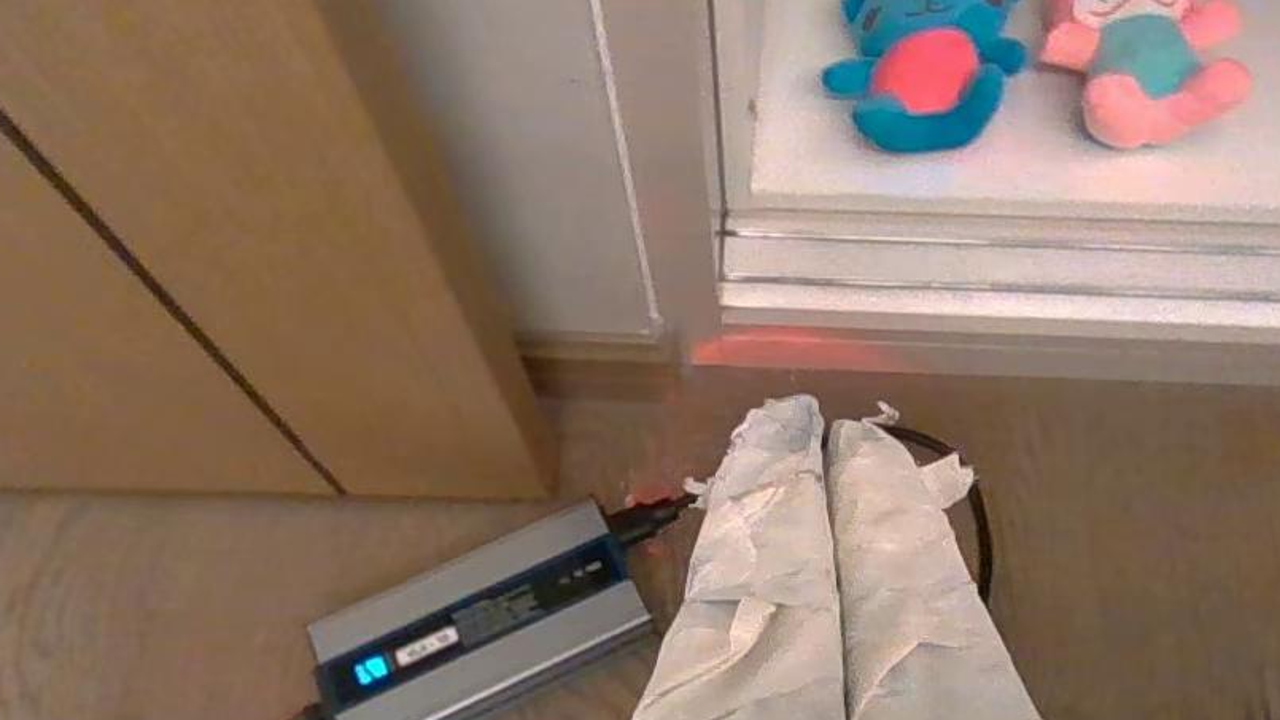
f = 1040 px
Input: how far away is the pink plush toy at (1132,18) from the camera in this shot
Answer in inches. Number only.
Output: 31.0
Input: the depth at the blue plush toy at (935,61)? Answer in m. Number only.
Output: 0.775
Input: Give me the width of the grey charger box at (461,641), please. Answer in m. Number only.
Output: 0.109
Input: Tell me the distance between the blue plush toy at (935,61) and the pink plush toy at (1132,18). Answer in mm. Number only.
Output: 160
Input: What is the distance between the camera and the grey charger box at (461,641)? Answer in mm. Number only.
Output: 713
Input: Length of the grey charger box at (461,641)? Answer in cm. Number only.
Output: 22.1
